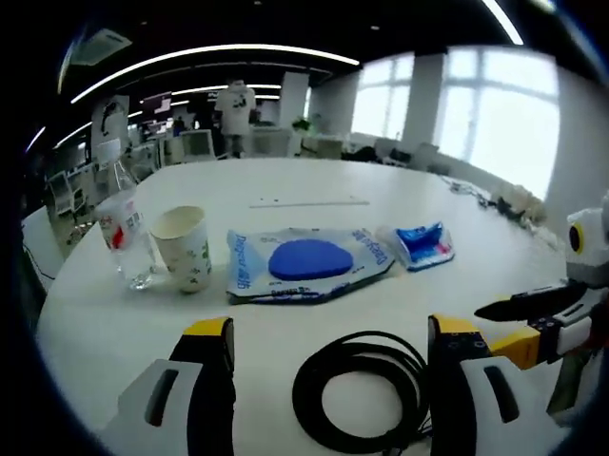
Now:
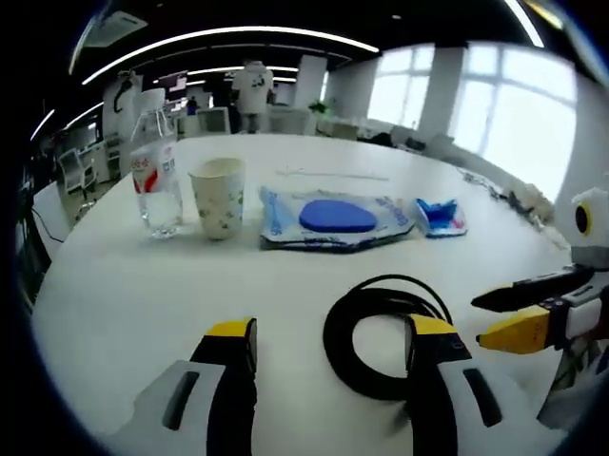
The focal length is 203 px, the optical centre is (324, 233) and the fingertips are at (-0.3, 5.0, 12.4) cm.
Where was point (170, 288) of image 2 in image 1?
[148, 345]
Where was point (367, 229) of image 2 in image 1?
[342, 271]
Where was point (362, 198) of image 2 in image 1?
[337, 232]
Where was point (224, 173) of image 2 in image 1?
[181, 233]
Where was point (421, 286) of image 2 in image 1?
[396, 340]
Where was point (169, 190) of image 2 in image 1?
[137, 243]
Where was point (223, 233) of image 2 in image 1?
[192, 286]
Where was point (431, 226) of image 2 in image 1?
[413, 258]
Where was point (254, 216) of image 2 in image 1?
[224, 263]
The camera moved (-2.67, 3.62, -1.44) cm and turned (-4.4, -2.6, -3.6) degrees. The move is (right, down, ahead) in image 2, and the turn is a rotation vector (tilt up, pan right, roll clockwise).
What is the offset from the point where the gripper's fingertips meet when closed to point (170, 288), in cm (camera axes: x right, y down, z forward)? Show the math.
Same point in image 1: (148, 345)
Lens distortion: too large to triangulate
Depth by eye ≈ 14.3 cm
Right of the camera ≈ -14.4 cm
Down from the camera ≈ 5.1 cm
From the fingertips = (right, down, depth) - fingertips = (-14.4, 5.1, 14.3) - (-0.3, 5.0, 12.4) = (-14.1, 0.1, 1.9) cm
Would the fingertips close on that exact spot? no
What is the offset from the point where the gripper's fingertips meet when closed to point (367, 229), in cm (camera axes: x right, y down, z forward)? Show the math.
Same point in image 1: (342, 271)
Lens distortion: small
Without the rotation = (342, 271) rotated by (4.4, 2.6, 3.6) degrees = (349, 257)
Shift in y = 257 - 229 = 28 px
Pixels from centre = 257 - 233 = 24 px
Depth = (focal length * move down - pixels from centre * move ahead) / shift = (203 * 3.62 - 24 * (-1.44)) / 28 = (734.86 - (-34.56)) / 28 = 769.42 / 28 = 27.5 cm
Right of the camera = (x - centre x) * depth / focal length = (367 - 324) * 27.5 / 203 = 5.8 cm
Down from the camera = (y - centre y) * depth / focal length = (229 - 233) * 27.5 / 203 = -0.5 cm
From the fingertips = (right, down, depth) - fingertips = (5.8, -0.5, 27.5) - (-0.3, 5.0, 12.4) = (6.1, -5.5, 15.1) cm
Would the fingertips close on that exact spot? no
